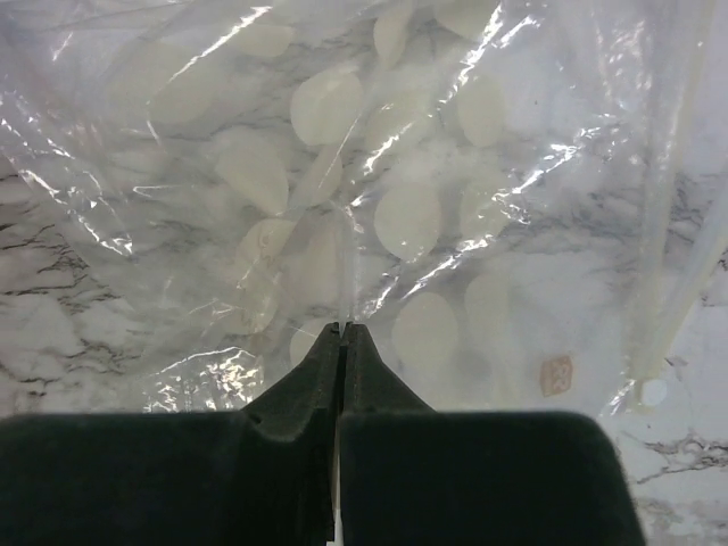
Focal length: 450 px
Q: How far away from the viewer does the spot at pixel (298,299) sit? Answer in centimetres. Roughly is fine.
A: 20
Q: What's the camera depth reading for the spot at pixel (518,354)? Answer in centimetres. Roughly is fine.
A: 22
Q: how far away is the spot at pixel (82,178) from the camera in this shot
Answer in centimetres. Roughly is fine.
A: 18
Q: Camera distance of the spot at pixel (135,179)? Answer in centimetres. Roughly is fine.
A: 18
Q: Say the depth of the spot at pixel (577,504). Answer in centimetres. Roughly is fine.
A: 3
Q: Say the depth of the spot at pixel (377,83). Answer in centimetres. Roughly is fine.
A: 19
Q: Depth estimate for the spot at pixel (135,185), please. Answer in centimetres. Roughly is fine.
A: 18
